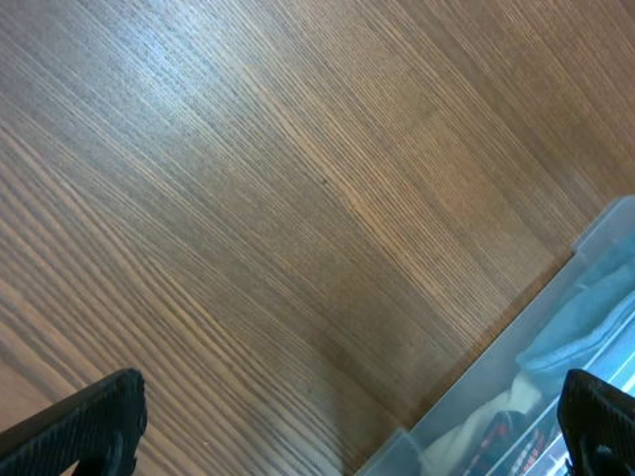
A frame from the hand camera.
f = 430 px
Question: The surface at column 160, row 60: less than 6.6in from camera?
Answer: No

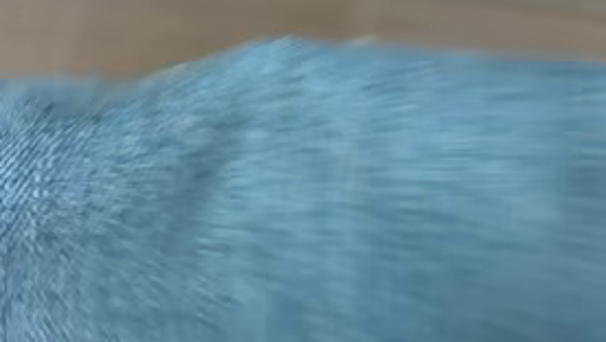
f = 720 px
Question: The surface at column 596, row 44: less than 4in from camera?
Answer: No

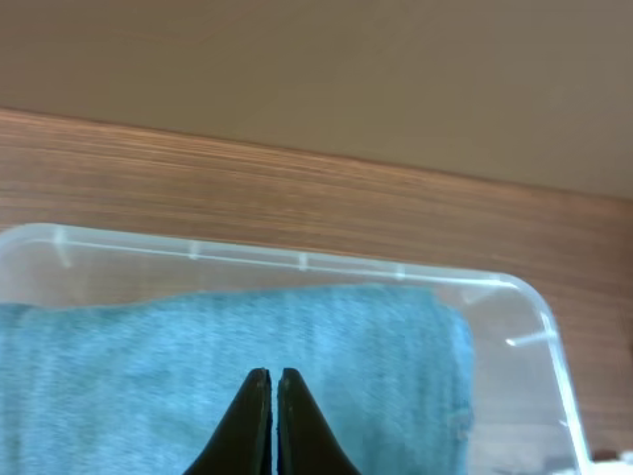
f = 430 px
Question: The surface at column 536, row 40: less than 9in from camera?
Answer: No

